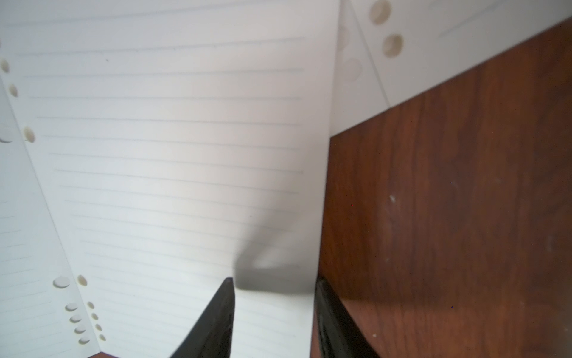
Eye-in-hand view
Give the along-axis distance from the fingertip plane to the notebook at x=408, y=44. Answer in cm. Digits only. 0.7
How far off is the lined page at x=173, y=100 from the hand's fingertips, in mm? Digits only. 91
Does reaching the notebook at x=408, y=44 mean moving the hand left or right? right
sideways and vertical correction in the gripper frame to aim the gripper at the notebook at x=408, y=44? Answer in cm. 3.7 to the right / 9.4 up
